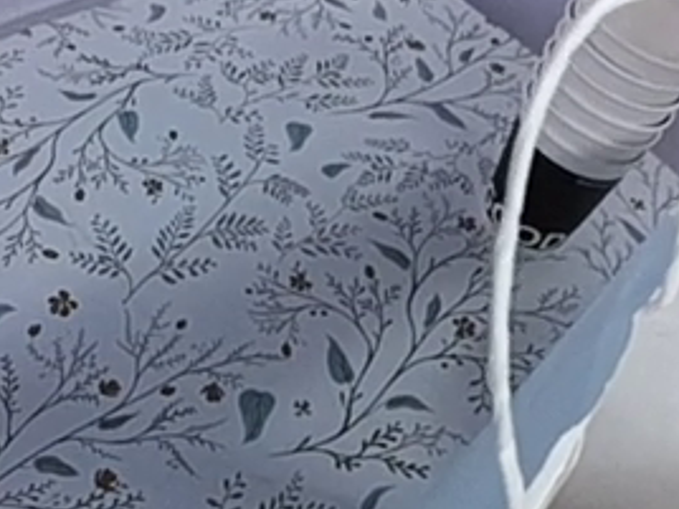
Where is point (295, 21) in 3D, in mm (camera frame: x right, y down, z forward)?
(-37, -193, 697)

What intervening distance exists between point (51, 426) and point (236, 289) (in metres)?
0.14

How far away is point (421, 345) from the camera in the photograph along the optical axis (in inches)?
20.28

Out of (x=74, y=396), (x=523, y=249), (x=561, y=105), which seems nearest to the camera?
(x=74, y=396)

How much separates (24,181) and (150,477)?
0.21 m

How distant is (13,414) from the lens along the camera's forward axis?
41.9cm

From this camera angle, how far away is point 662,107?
0.47m

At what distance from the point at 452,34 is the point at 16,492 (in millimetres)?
535

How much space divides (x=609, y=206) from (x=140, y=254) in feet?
1.18

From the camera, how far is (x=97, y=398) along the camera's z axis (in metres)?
0.44

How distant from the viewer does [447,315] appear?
1.761ft

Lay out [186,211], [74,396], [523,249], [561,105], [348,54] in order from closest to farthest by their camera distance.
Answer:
[74,396], [561,105], [186,211], [523,249], [348,54]

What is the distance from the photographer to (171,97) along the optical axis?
23.59 inches

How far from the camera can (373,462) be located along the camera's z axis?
17.94 inches

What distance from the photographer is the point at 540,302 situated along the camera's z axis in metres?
0.56

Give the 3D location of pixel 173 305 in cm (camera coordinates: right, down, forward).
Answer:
(-9.5, 2.8, 48.7)

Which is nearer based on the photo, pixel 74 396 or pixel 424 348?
pixel 74 396

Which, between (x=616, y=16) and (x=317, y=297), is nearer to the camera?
(x=616, y=16)

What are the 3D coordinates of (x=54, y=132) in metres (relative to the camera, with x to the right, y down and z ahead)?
(-0.188, -0.083, 0.550)

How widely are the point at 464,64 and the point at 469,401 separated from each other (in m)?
0.33

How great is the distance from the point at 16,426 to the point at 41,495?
1.59 inches

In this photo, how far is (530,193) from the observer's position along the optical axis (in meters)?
0.54

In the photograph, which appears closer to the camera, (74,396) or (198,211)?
(74,396)
